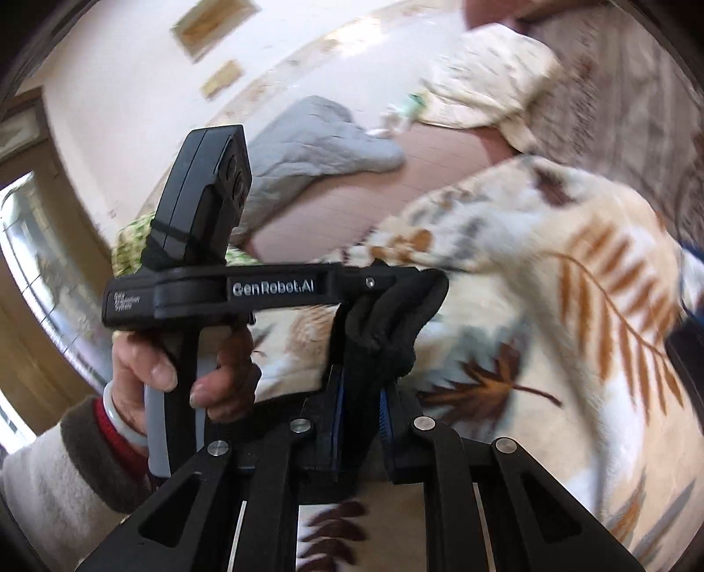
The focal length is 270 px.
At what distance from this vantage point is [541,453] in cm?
11.4

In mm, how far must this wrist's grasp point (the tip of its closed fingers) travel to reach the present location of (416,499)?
94

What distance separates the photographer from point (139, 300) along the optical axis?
82mm

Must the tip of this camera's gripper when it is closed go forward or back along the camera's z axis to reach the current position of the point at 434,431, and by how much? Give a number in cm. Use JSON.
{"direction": "back", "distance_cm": 5.7}

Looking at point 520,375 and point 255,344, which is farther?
point 255,344

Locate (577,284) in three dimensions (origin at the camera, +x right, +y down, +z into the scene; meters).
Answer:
(0.142, -0.012, 0.133)

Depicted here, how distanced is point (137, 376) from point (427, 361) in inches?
8.64

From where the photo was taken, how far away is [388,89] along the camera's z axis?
634 mm

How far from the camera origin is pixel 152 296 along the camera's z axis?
0.083 metres

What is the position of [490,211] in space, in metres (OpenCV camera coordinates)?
(0.197, -0.137, 0.354)

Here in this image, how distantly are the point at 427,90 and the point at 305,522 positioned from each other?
2.519 feet

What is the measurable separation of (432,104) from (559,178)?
371 mm

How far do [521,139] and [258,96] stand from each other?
807 mm

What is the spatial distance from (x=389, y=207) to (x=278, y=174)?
262 millimetres

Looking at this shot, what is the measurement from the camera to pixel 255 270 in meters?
0.098

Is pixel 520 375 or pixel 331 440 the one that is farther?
pixel 520 375

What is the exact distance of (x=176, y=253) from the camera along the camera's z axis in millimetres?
108

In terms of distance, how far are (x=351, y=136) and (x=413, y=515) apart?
619 millimetres

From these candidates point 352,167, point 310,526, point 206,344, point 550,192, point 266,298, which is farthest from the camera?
point 352,167

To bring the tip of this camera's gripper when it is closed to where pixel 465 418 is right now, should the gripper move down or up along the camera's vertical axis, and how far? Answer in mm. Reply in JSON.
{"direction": "down", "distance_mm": 44}

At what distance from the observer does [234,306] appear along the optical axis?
9.4cm

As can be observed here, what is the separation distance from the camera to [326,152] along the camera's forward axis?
50.9 centimetres

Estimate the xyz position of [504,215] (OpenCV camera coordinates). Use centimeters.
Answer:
(14.4, -8.7, 23.2)

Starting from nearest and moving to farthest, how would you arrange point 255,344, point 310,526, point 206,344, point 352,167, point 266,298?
point 266,298
point 206,344
point 310,526
point 255,344
point 352,167

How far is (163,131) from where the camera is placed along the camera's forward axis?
724 mm

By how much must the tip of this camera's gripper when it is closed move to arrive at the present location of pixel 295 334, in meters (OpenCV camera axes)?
(-0.097, 0.010, 0.269)

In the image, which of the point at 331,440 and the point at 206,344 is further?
the point at 206,344
